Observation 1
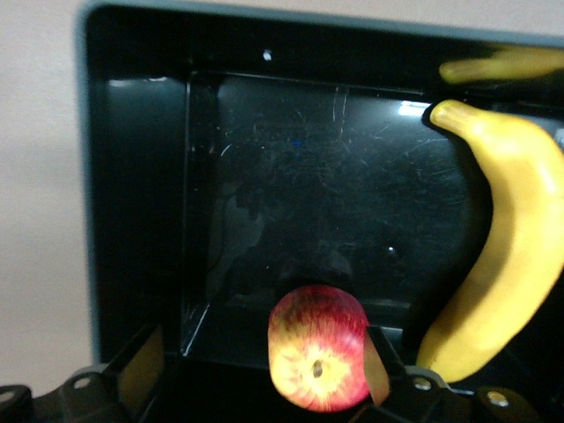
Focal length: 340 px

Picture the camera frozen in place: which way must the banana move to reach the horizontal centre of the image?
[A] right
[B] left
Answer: B
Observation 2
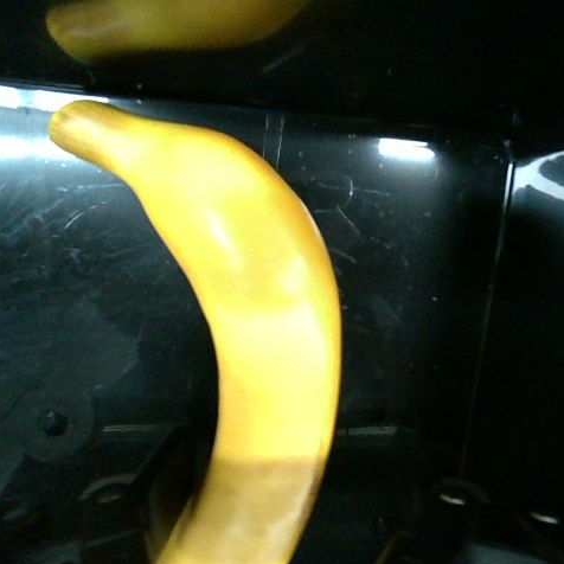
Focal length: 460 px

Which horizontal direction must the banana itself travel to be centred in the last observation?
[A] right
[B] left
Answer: A
